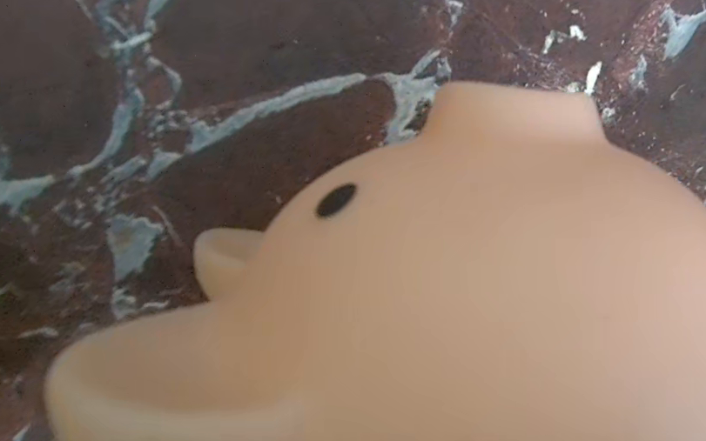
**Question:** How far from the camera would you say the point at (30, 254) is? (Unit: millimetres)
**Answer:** That's 146mm.

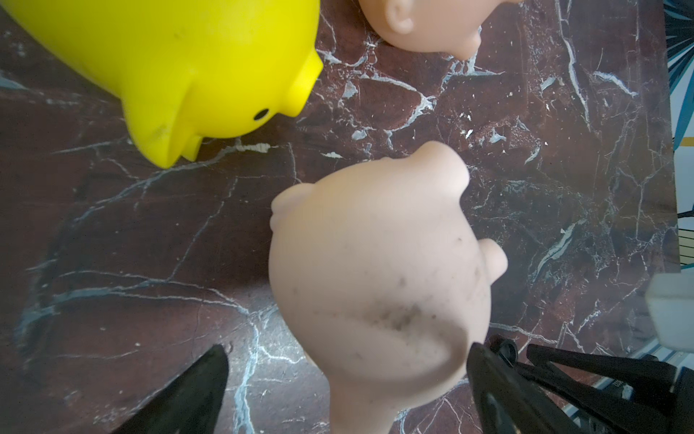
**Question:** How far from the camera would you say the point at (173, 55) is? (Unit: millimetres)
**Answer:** That's 73mm.

